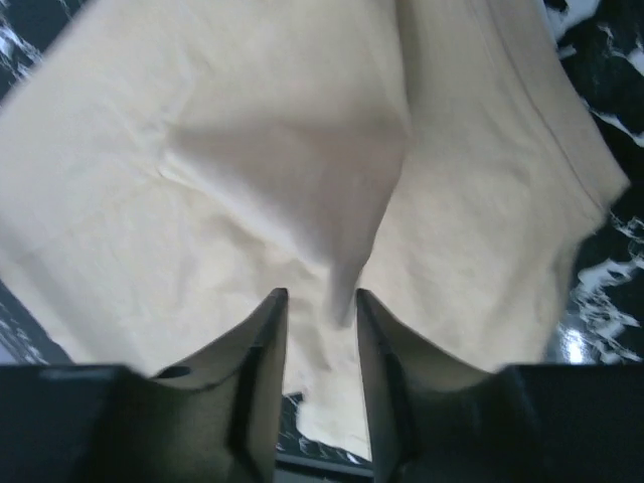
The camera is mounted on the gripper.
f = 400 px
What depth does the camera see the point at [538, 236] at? Somewhere near 20.7 centimeters.
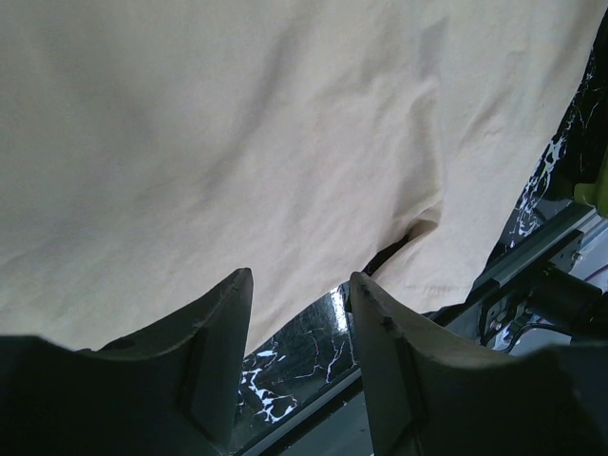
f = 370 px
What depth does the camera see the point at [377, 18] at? Somewhere near 19.2 centimeters.
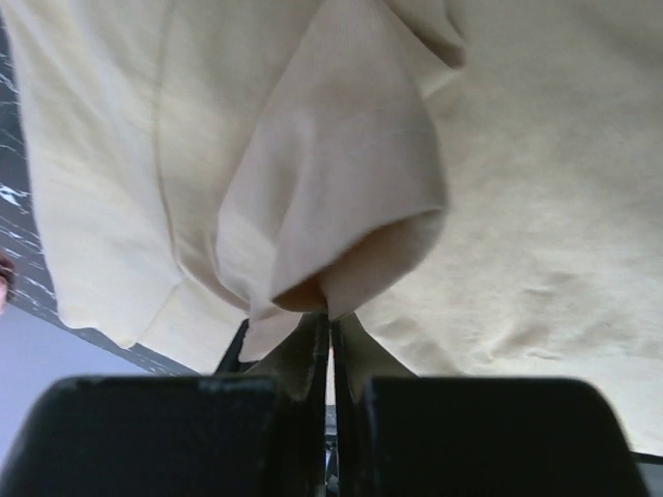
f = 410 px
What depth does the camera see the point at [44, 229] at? Somewhere near 31.3 centimeters.
